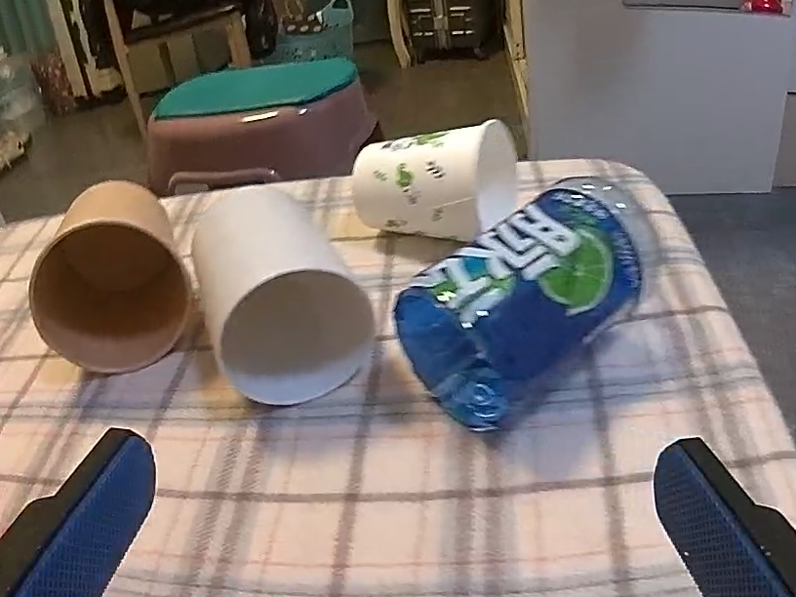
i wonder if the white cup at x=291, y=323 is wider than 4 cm yes
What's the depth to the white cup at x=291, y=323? About 26 cm from the camera.
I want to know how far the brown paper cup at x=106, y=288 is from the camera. About 35 cm from the camera.
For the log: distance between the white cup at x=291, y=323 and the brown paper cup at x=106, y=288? Close to 16 cm.
